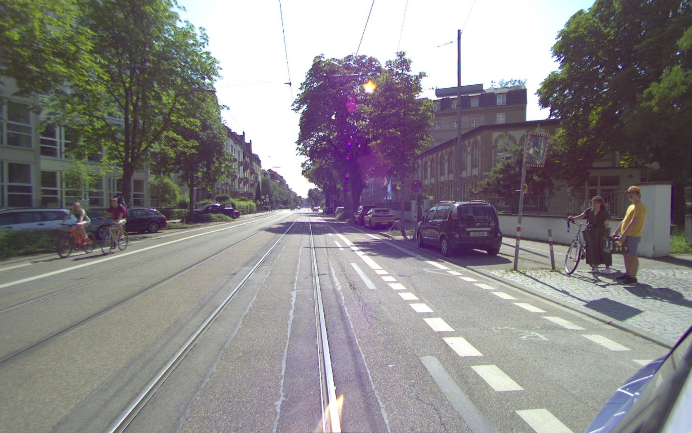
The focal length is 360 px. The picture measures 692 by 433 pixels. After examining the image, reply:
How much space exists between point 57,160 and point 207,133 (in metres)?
11.4

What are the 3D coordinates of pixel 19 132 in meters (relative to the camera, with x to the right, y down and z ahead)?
(-20.64, -4.94, 22.92)

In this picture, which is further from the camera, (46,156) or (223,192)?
(223,192)

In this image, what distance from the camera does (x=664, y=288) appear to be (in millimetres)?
6250

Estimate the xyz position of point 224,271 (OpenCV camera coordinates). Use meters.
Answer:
(-2.66, 1.29, 8.14)

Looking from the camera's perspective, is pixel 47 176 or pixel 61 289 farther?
pixel 47 176

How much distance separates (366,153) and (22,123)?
2433 centimetres

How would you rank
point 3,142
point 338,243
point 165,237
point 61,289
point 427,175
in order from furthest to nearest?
point 427,175 > point 3,142 > point 165,237 > point 338,243 > point 61,289

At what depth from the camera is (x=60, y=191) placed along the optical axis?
2843 centimetres

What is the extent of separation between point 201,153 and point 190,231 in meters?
13.1

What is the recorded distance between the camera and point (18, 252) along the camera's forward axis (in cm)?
1108

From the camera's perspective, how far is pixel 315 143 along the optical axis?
3798 centimetres

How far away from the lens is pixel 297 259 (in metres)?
9.88

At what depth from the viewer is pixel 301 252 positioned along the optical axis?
11.5 m

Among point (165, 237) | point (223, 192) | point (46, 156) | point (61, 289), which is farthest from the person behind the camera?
point (223, 192)

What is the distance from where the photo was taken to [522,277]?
25.0 feet

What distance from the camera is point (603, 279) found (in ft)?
23.3

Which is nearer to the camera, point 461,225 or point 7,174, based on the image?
point 461,225

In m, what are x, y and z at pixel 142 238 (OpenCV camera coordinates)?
(-9.93, 1.24, 17.91)

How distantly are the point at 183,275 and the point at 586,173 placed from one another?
28.2 m

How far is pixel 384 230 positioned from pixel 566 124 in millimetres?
12487

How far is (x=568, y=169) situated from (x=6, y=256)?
95.9ft

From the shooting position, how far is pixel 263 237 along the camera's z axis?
16859 millimetres
